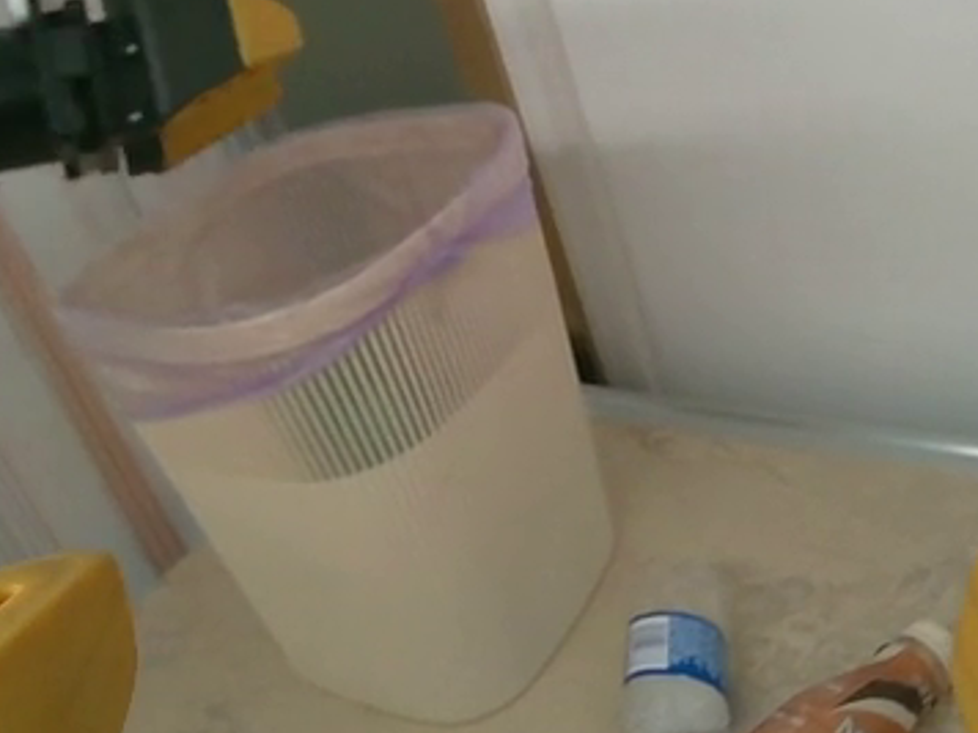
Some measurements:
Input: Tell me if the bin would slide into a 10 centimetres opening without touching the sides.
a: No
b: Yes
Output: a
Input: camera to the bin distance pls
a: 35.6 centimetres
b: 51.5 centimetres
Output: b
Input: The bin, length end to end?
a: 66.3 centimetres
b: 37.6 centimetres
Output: b
